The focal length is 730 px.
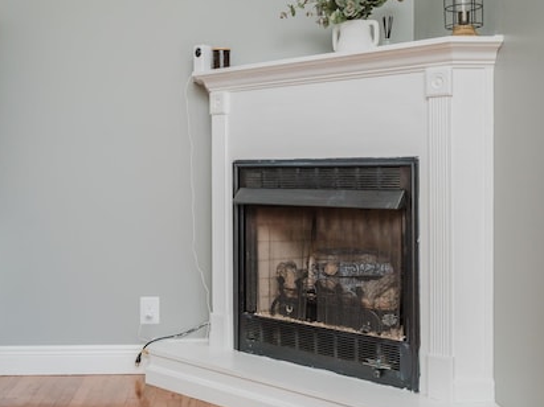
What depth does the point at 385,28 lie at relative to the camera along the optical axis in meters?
3.19

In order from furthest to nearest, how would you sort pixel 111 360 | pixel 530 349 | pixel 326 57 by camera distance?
pixel 111 360 → pixel 326 57 → pixel 530 349

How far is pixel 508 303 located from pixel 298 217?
1.03 metres

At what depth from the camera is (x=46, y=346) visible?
345 centimetres

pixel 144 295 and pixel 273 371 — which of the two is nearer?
pixel 273 371

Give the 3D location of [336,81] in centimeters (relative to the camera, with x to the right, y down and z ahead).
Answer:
(25, -47, 283)

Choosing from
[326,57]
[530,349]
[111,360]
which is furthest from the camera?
[111,360]

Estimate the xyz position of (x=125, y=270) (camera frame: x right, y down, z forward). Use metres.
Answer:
(-0.69, 0.31, 3.46)

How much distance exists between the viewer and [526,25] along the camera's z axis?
221 centimetres

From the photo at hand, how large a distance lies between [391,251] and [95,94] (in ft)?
5.31

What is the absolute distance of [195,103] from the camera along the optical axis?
11.3ft

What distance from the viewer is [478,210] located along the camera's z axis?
8.01 ft

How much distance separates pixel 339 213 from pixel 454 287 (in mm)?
633

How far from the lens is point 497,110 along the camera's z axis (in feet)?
7.91

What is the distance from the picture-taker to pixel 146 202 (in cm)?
346

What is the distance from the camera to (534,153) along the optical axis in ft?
6.99

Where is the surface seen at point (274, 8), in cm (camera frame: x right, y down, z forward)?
(1, -90, 341)

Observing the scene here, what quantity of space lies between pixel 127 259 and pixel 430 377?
159 centimetres

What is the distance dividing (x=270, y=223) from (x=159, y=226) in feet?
1.99

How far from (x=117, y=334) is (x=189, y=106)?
112 centimetres

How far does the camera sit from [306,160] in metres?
2.93

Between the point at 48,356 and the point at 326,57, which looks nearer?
the point at 326,57

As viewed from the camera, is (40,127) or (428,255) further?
(40,127)
